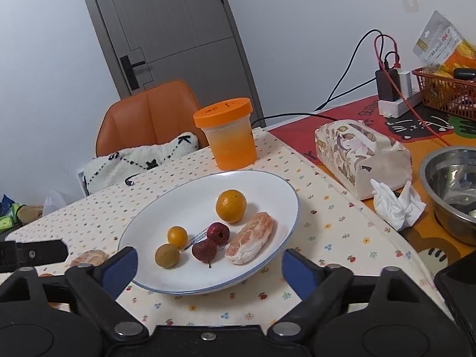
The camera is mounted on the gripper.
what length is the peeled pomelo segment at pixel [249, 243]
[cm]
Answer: I'd say 6.3 cm.
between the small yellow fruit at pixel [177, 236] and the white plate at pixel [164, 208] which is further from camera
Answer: The white plate is further.
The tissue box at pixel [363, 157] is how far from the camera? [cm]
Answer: Around 26.4 cm.
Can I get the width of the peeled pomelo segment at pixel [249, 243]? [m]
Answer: Approximately 0.029 m.
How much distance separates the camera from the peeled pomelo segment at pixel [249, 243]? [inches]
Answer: 10.1 in.
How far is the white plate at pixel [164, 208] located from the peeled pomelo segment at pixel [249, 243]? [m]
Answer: Estimated: 0.151 m.
